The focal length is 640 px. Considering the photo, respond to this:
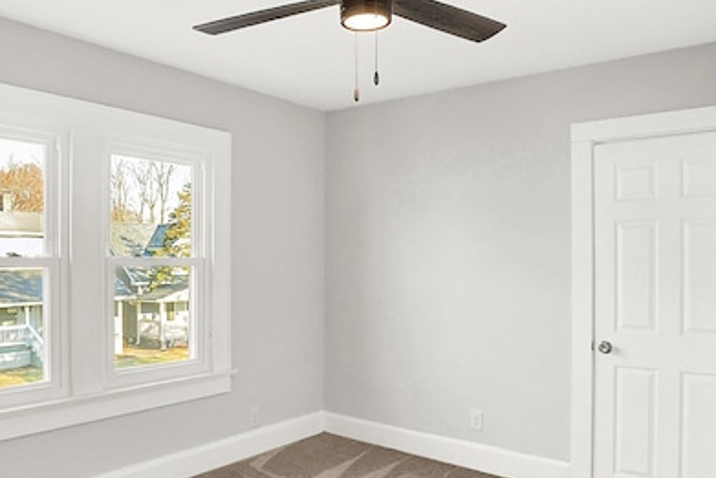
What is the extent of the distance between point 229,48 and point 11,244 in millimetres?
1501

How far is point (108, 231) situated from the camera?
11.4 ft

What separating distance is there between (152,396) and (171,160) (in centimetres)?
141

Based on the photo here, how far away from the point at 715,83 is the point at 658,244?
0.86m

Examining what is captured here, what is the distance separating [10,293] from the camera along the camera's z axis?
10.1ft

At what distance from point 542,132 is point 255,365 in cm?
239

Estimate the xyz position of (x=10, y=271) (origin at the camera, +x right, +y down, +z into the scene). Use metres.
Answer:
(-1.71, 0.16, 3.10)

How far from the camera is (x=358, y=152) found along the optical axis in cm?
478

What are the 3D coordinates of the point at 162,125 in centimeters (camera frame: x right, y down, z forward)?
(-114, -66, 373)

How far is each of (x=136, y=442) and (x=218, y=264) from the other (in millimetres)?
1179

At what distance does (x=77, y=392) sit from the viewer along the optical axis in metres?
3.27

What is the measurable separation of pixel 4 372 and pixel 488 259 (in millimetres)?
2820

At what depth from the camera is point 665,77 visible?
3.53m

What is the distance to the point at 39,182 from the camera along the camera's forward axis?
3212 millimetres

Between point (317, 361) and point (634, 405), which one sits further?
point (317, 361)

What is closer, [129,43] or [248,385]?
[129,43]

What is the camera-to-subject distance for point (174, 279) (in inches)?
154

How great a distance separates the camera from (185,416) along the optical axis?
12.7 ft

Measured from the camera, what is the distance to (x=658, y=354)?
351 cm

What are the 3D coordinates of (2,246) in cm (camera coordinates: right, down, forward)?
(-172, 4, 305)

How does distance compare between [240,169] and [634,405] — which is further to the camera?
[240,169]
